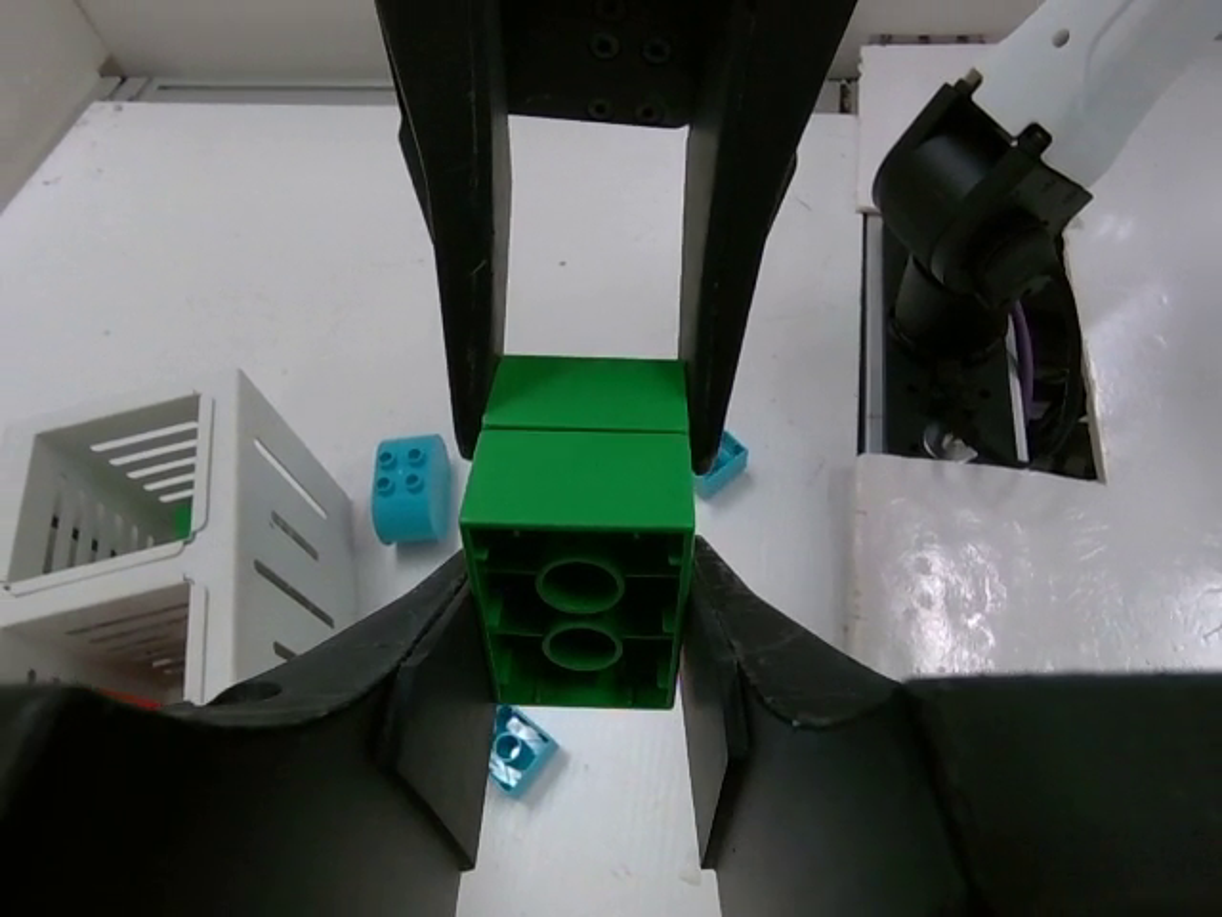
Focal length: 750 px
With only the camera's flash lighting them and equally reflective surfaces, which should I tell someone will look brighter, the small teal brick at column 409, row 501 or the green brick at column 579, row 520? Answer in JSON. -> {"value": "the green brick"}
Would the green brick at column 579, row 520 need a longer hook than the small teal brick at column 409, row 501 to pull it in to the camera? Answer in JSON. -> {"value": "no"}
